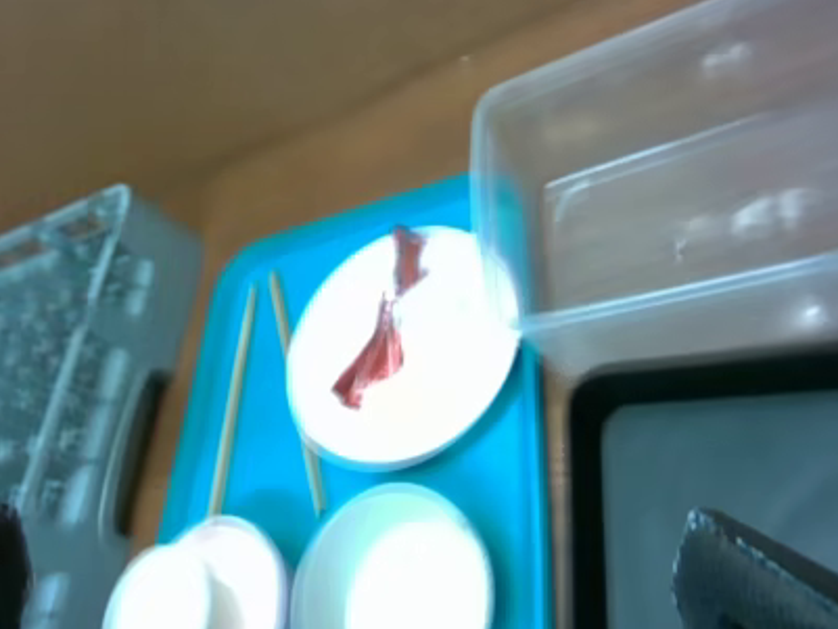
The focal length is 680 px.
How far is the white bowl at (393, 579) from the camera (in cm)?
40.0
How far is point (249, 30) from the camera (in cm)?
62.0
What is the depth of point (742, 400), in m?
0.349
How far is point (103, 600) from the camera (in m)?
0.527
